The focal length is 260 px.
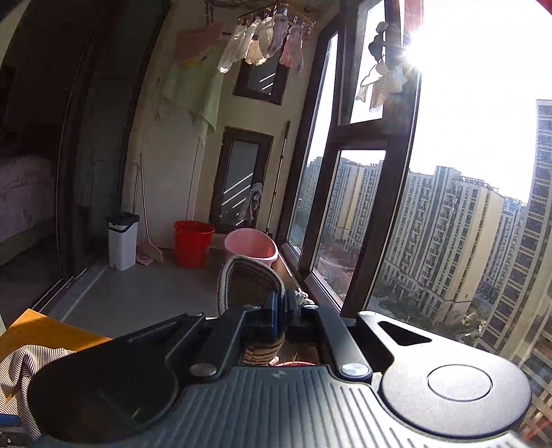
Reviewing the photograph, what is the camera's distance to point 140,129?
1837mm

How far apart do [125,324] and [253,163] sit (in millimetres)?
1682

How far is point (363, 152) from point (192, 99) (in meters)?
1.260

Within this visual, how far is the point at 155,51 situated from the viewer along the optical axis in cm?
164.5

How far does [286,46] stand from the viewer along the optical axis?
90.7 cm

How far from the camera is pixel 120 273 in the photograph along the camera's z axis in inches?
62.12

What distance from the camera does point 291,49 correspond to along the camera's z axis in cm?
91.9

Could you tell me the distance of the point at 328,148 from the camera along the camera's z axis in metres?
1.593

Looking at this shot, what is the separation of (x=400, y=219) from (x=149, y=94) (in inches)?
84.27

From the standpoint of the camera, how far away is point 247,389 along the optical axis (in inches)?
1.97

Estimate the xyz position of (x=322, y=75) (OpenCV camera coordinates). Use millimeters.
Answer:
(370, -1394, 1920)

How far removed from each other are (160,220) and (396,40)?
2128mm

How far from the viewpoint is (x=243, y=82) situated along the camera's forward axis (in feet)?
6.592

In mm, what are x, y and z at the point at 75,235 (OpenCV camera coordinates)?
(-1251, 11, 1194)

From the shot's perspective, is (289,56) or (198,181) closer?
(289,56)

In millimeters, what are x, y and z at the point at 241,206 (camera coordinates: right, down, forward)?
(-353, -249, 2320)

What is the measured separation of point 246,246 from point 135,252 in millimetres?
930

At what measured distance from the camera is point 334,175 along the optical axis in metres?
1.592

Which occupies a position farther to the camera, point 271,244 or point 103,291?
point 271,244

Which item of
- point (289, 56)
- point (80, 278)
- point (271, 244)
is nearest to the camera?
point (289, 56)

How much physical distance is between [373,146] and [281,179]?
1253 mm

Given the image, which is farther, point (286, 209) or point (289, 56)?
point (286, 209)

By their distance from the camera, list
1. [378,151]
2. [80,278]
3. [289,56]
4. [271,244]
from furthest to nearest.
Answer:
[271,244] > [80,278] > [378,151] > [289,56]
